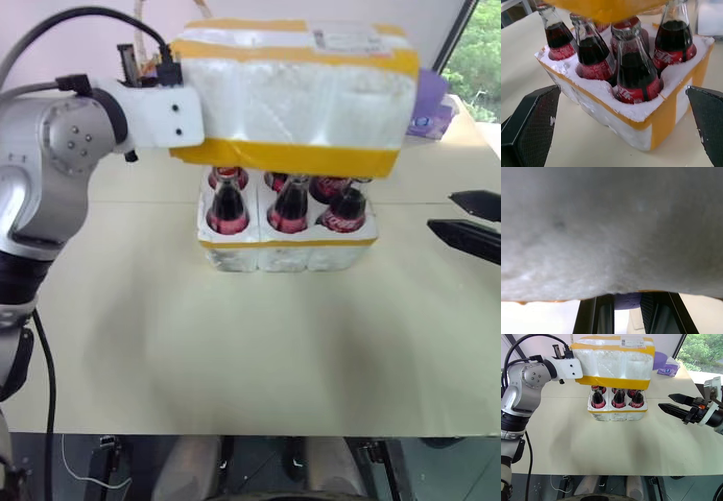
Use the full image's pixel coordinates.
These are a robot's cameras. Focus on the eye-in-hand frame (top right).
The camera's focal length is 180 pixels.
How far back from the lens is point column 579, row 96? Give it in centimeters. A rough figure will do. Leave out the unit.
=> 28
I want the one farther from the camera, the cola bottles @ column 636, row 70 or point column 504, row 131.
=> cola bottles @ column 636, row 70
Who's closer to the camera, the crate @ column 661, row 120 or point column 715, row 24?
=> crate @ column 661, row 120
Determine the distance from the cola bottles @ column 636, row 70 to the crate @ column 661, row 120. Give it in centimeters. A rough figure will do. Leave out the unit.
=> 7
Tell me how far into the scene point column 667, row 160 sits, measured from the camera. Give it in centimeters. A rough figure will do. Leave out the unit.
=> 24
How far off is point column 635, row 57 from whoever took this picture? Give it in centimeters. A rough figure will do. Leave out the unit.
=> 18
